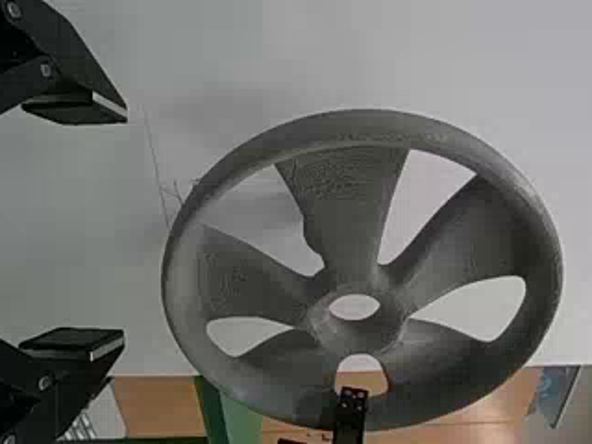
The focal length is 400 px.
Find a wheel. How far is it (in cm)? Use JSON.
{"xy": [217, 289], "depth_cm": 32.3}
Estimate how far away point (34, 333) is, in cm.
55.8
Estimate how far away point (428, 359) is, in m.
0.354
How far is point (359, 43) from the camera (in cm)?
38.3
